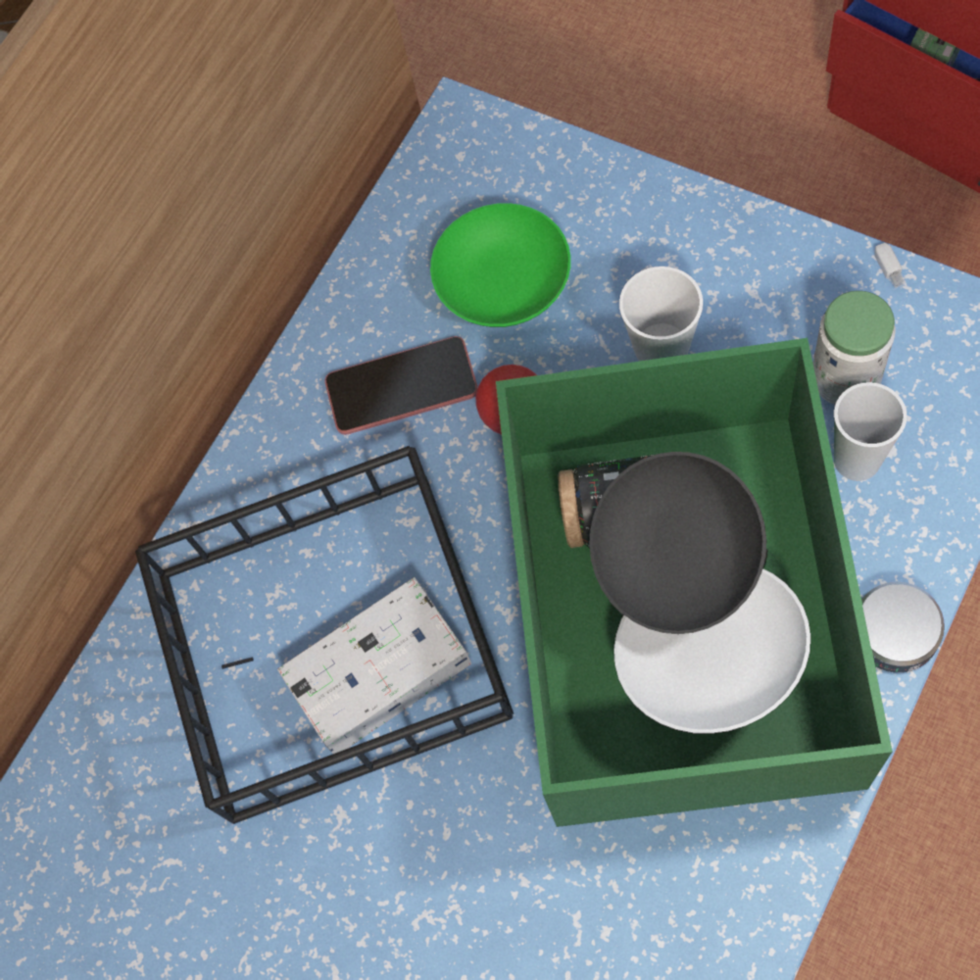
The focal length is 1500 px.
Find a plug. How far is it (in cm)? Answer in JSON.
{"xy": [889, 265], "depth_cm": 161.7}
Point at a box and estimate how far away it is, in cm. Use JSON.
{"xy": [374, 666], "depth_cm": 147.9}
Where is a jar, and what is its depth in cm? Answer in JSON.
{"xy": [853, 343], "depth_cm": 146.2}
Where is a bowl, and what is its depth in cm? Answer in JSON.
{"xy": [718, 663], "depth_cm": 142.1}
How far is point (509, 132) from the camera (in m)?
1.754
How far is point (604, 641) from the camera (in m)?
1.508
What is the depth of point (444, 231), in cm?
166.7
